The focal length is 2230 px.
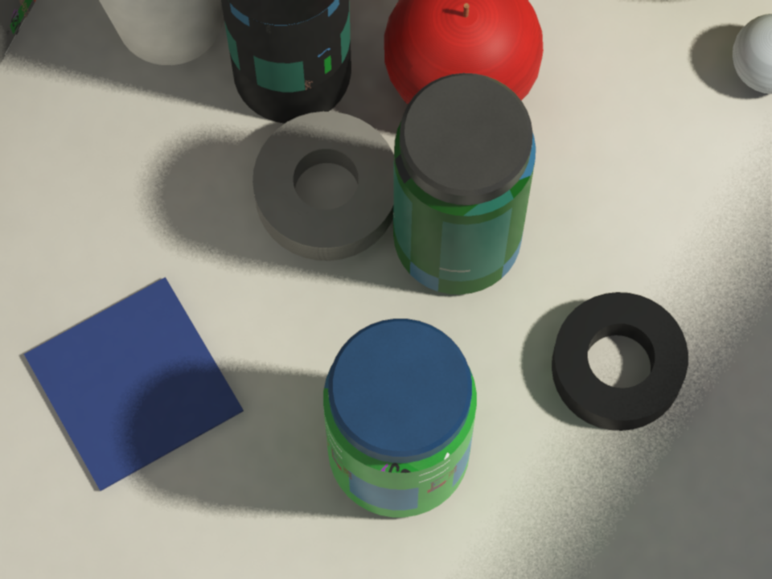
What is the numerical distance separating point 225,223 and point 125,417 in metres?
0.110

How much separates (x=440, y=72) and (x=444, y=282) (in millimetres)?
100

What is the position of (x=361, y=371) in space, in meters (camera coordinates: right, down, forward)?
(-0.011, 0.035, 0.961)

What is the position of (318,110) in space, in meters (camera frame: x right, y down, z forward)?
(-0.034, -0.089, 1.112)

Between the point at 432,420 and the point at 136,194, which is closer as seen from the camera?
the point at 432,420

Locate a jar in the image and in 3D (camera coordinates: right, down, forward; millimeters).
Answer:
(399, 417), at (6, 55, 955)

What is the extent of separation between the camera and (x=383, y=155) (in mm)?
1094

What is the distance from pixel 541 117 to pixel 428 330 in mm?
195

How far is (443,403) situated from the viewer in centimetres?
95.7

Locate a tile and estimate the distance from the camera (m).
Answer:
(133, 383), 1.073 m

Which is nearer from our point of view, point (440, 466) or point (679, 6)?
point (440, 466)

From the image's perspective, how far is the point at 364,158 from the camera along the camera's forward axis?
3.588 feet

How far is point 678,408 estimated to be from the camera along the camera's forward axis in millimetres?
1073

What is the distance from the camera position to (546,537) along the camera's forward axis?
1.053 metres

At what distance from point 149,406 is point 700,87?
31.9cm

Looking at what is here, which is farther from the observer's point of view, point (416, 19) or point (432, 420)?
point (416, 19)

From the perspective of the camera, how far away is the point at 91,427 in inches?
41.99

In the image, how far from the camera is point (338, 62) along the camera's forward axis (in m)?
1.079

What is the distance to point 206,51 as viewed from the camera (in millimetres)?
1132
